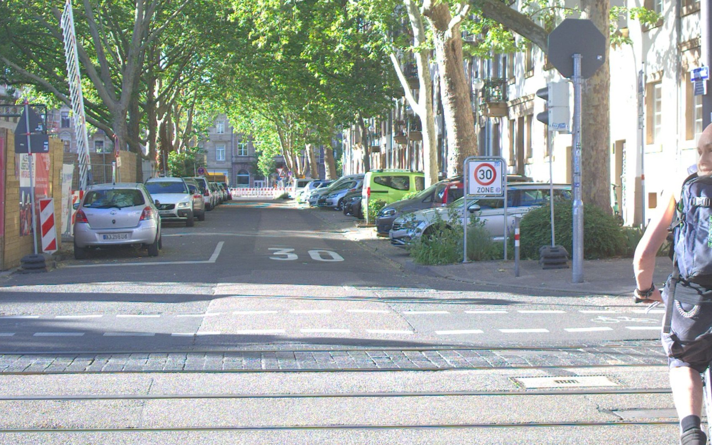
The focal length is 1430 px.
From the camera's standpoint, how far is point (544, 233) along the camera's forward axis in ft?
82.8

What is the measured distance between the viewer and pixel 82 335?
48.5 feet

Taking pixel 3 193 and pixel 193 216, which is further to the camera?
pixel 193 216

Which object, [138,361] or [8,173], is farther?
[8,173]

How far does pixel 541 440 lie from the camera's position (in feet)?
28.3

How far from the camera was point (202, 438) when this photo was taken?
8.61 meters

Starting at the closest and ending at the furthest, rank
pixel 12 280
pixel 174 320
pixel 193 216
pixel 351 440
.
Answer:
pixel 351 440 < pixel 174 320 < pixel 12 280 < pixel 193 216

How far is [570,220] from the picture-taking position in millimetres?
24968

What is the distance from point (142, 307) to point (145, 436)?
9.23 metres

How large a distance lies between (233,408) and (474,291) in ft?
36.3

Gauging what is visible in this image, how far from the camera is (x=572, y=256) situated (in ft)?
76.8

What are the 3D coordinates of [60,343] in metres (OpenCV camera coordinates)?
(-2.93, 1.20, 14.18)

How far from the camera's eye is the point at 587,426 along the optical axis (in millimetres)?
9181

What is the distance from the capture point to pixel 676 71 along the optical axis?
3571cm

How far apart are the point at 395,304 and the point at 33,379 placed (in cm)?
752

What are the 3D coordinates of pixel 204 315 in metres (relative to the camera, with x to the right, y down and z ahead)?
(-1.79, 1.10, 16.90)

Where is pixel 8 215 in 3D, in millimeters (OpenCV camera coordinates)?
(-6128, -115, 25192)

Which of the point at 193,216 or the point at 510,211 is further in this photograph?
the point at 193,216

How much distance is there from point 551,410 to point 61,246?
20.0 meters

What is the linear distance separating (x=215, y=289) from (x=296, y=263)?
5351 millimetres

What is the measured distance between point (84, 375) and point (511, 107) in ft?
153

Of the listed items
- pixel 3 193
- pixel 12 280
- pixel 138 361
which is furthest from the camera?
pixel 3 193

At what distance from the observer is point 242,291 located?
1990cm
